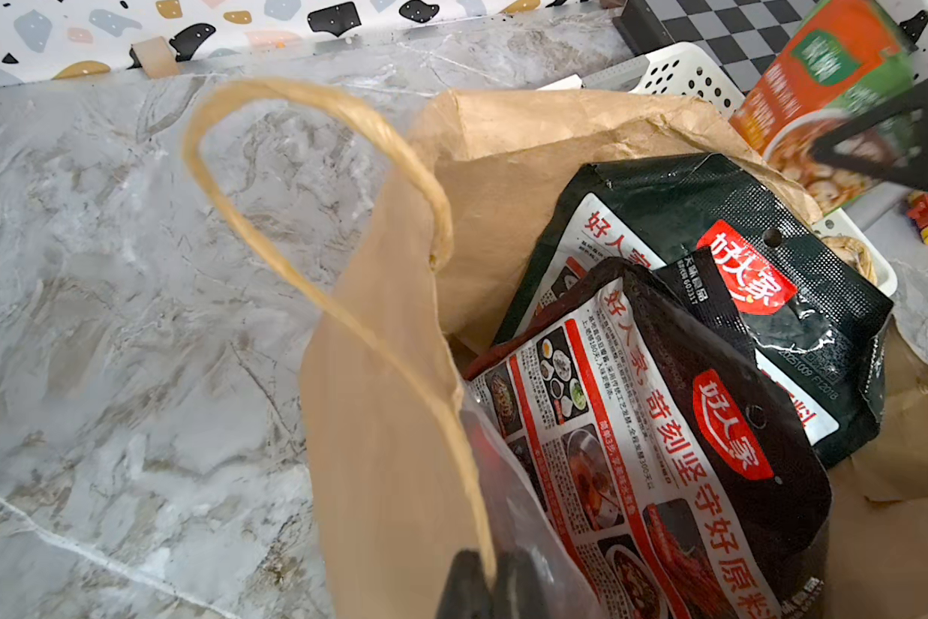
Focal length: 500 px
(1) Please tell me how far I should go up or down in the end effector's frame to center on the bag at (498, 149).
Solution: 4.6 cm up
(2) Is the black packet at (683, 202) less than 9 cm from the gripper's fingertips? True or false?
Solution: false
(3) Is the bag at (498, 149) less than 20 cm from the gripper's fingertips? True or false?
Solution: true
